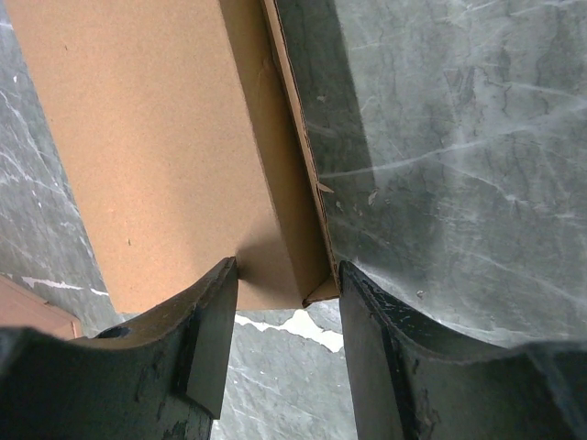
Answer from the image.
- For the cardboard @ 23,309 to come early in a sideways sweep across the picture, which side should the sweep start on, left or right?
- left
- If this photo were printed as a transparency, would the cardboard @ 23,309 appear on the right or left when viewed face-up?
- left
